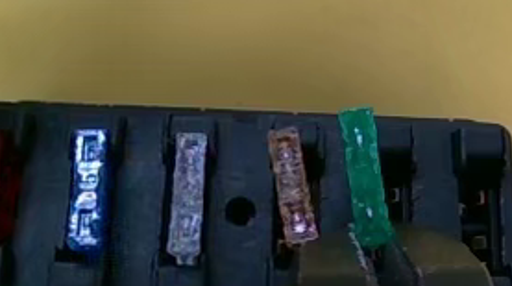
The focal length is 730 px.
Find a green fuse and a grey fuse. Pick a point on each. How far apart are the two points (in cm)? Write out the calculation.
Green fuse: at (359, 174), depth ≈ 10.4 cm
Grey fuse: at (185, 194), depth ≈ 11.5 cm
Difference across the image ≈ 2.6 cm
Depth difference = 11.5 - 10.4 = 1.1 cm
Distance = √(difference across the image² + depth difference²) = √(2.6² + 1.1²) = 2.8 cm
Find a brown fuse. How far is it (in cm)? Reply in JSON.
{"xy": [291, 185], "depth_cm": 11.1}
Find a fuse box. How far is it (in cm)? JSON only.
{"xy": [235, 231], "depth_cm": 11.6}
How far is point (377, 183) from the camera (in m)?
0.104
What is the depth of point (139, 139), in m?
0.121
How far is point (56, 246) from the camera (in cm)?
11.4
